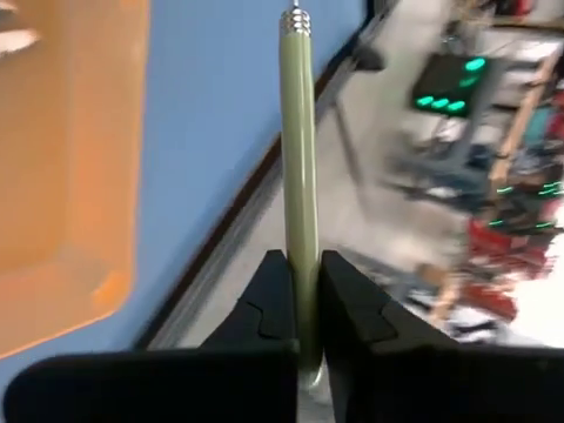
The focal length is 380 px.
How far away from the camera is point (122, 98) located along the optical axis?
211 millimetres

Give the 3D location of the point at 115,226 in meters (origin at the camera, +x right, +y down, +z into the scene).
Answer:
(-0.107, 0.009, 0.238)

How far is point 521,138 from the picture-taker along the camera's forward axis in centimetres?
322.4

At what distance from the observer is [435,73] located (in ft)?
10.912

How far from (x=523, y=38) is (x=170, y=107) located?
4237mm

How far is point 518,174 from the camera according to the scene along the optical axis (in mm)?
3284

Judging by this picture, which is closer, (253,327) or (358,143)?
(253,327)

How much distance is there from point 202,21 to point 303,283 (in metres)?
0.260

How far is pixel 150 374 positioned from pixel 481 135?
3.738 meters

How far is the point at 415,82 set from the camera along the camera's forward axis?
321.9 cm

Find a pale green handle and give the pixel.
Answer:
(296, 129)

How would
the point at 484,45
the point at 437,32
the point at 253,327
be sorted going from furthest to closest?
the point at 484,45, the point at 437,32, the point at 253,327

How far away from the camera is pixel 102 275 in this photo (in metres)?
0.243

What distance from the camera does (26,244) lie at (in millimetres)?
228

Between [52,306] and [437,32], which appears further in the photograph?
[437,32]

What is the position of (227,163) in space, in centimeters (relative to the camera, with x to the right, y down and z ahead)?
(-5.3, -4.5, 36.2)

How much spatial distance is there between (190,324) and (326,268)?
31.7cm

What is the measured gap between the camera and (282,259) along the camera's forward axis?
9.5 cm
